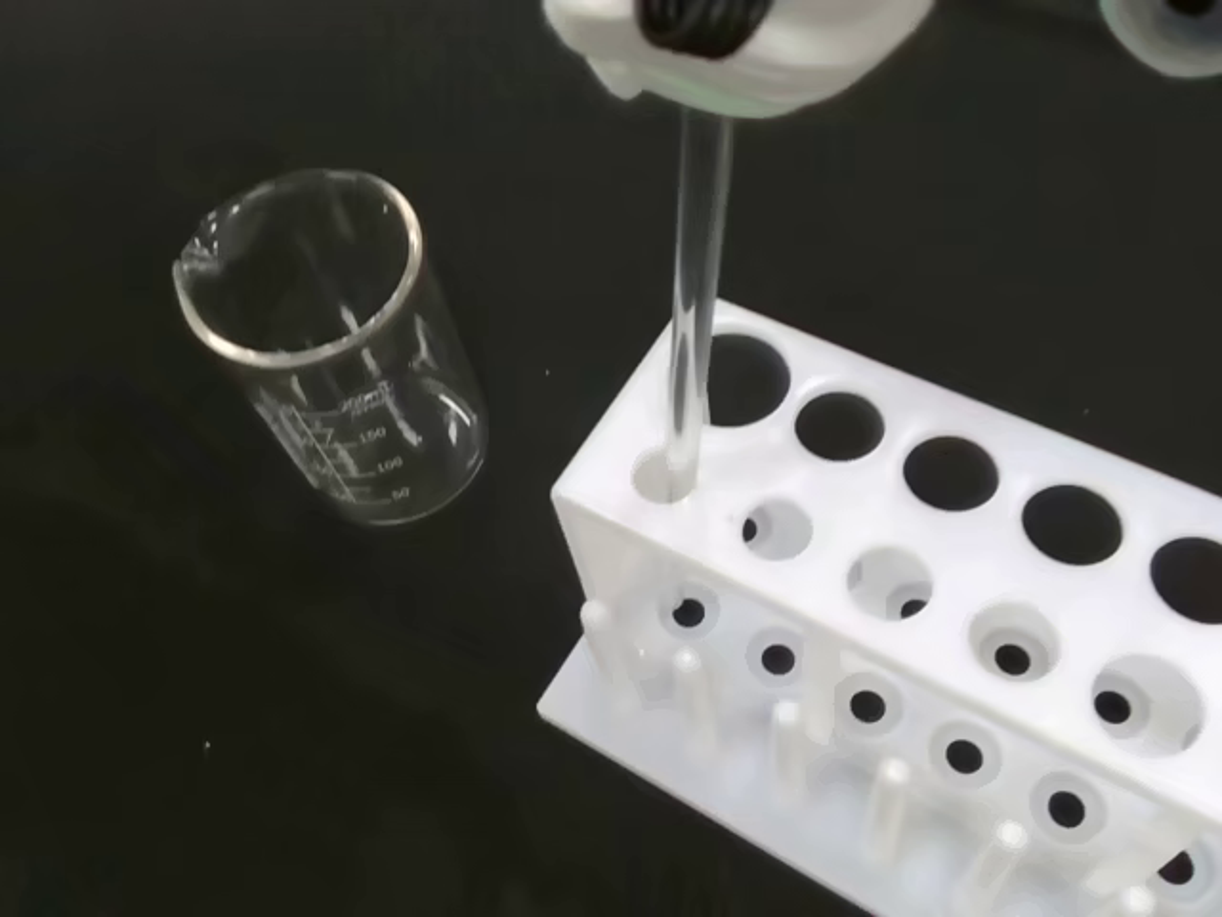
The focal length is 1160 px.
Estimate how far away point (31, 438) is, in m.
0.428
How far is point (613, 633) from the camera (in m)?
0.297
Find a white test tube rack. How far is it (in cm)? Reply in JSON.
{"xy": [898, 629], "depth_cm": 25.9}
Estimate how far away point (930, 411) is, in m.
0.285
